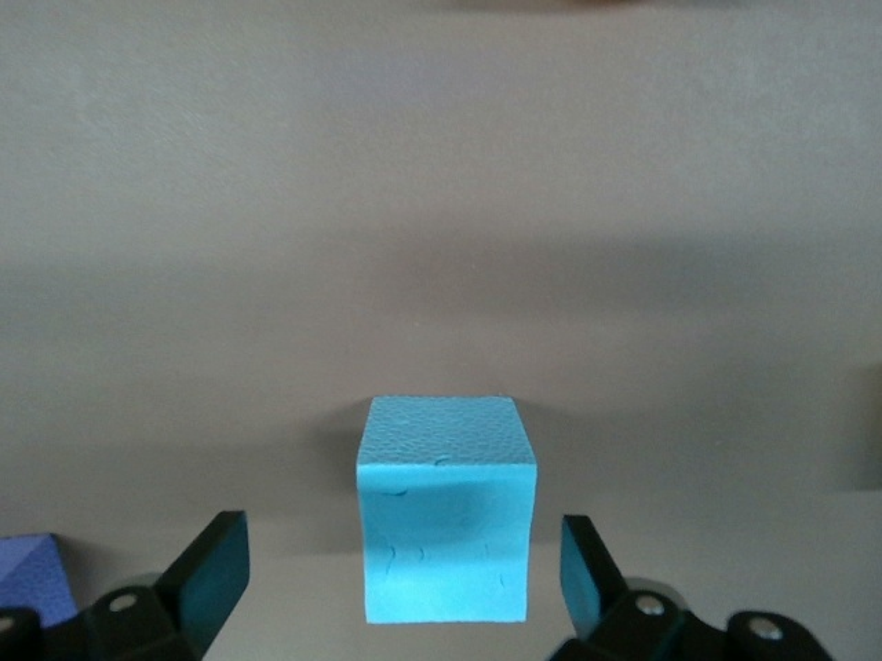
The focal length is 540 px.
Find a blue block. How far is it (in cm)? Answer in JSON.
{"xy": [445, 462], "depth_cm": 17.6}
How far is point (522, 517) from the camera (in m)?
0.177
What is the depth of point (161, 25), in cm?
18.5
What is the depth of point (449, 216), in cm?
20.7
